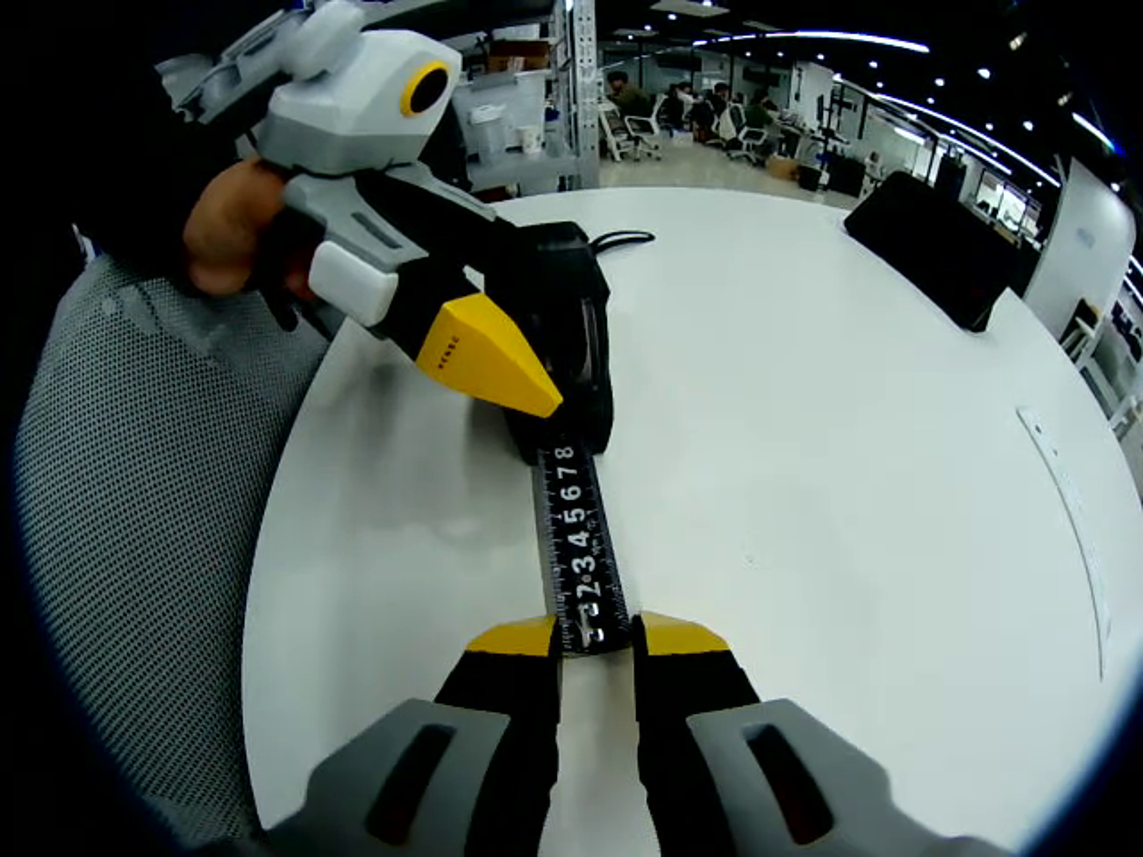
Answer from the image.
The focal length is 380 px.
viewer distance to the tape measure: 12 cm
